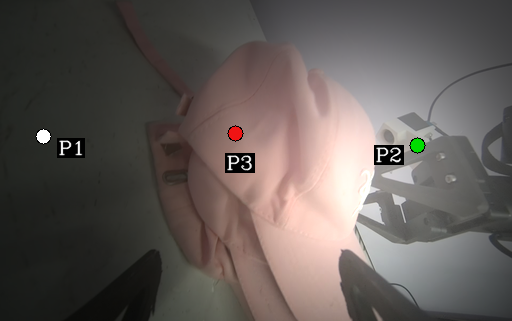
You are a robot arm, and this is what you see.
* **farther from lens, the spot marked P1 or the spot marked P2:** the spot marked P2
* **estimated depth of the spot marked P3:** 12.1 cm
